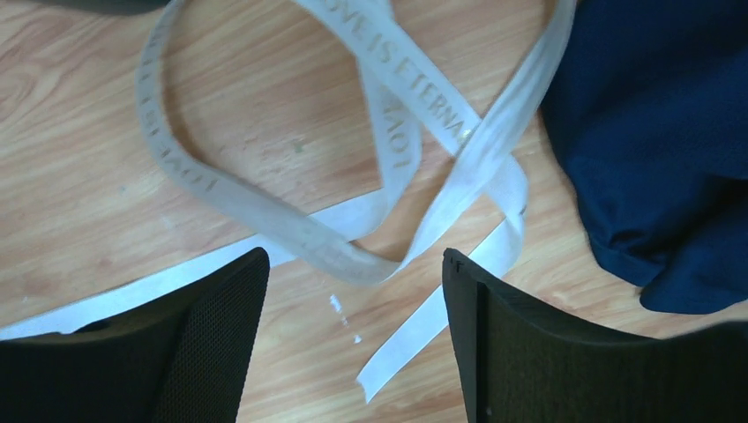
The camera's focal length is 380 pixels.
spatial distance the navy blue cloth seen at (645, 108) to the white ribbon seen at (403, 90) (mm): 106
